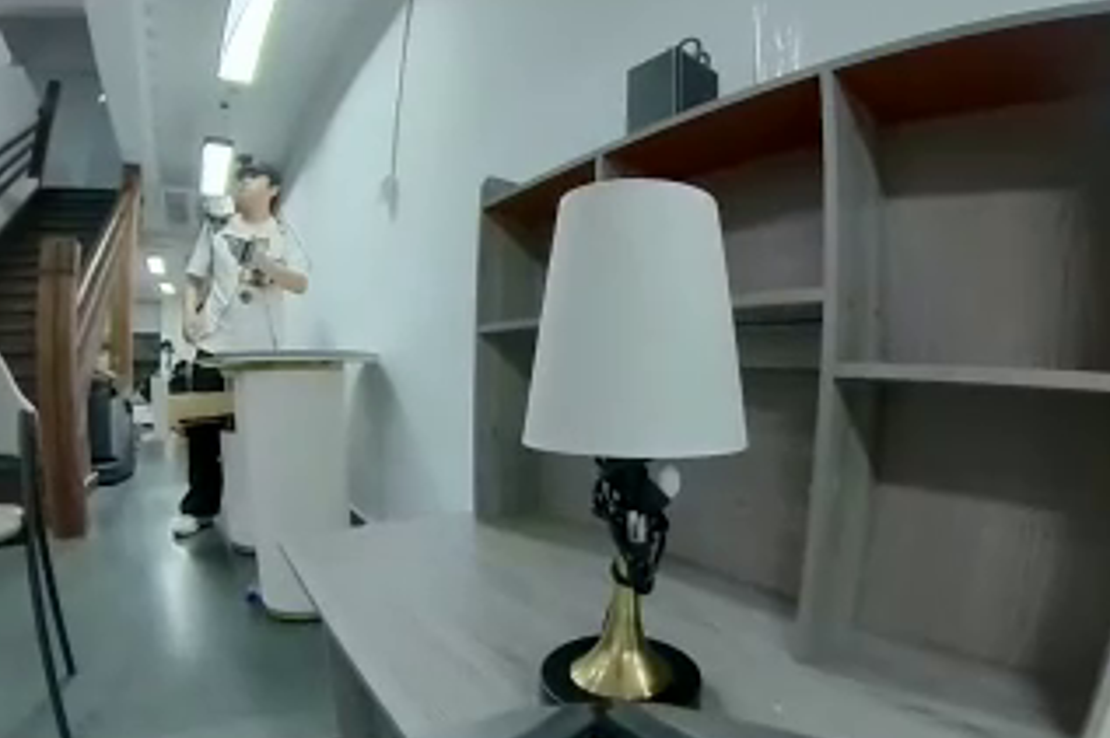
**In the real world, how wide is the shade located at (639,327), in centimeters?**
Somewhere near 11.5 cm.

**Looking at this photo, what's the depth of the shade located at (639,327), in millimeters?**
Close to 299 mm.

